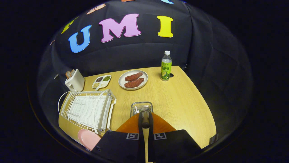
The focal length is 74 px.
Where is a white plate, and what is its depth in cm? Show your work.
Pixel: (133, 79)
Opposite edges: (118, 79), (147, 79)
Span in pixels = 147 - 118 = 29 px
Actual span: about 19.8 cm
Distance from the camera = focal length * actual span / span in pixels = 74 * 19.8 / 29 = 50.5 cm
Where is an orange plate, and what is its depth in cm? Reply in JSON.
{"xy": [162, 125], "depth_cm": 8.6}
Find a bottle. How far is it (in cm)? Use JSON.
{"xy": [166, 66], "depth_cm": 39.2}
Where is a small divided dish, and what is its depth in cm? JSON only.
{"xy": [101, 81], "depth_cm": 50.1}
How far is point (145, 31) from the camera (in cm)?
47.9
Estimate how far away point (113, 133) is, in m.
0.060
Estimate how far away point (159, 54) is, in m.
0.659
